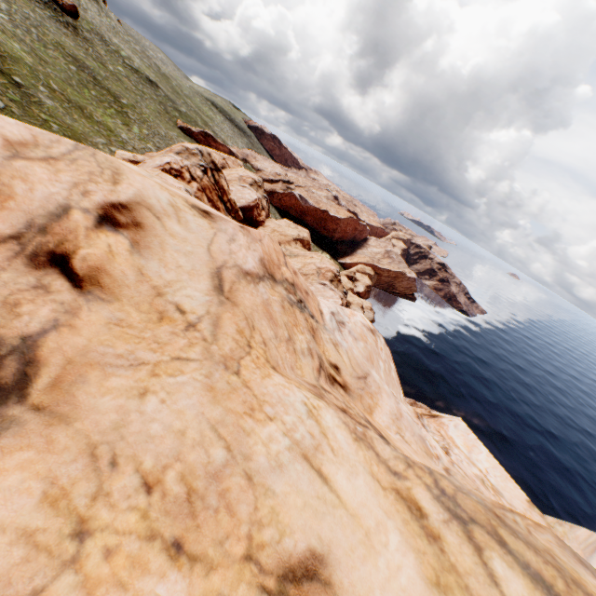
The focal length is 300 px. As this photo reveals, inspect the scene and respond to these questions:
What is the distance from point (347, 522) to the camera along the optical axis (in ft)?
14.9

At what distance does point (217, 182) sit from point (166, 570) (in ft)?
160

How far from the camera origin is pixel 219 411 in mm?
4785

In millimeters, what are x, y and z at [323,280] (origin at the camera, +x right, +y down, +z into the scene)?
(4200, -2826, 48875)

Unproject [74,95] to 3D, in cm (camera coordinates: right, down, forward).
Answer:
(-2973, -2700, 3972)

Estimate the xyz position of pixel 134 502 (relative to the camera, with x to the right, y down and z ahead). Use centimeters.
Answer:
(-176, 221, 322)

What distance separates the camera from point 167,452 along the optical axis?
12.5ft

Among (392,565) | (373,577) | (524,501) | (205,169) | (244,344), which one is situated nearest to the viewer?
(373,577)

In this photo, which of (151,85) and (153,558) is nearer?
(153,558)

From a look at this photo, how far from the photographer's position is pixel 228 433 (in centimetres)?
456

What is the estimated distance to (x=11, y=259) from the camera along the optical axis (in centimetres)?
421

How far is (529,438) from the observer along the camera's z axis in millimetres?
56562

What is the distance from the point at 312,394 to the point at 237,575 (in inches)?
148

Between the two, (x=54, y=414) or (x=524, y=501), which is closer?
(x=54, y=414)

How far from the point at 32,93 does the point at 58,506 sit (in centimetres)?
4675

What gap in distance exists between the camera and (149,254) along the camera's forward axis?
5938 mm

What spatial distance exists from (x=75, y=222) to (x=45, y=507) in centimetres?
438

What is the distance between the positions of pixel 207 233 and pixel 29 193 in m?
3.39

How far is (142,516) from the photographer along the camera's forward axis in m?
3.16

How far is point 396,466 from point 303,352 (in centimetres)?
344

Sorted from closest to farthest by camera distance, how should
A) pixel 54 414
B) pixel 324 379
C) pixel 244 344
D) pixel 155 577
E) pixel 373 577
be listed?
pixel 155 577
pixel 54 414
pixel 373 577
pixel 244 344
pixel 324 379

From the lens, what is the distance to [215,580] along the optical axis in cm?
309

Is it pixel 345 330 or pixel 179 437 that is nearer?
pixel 179 437
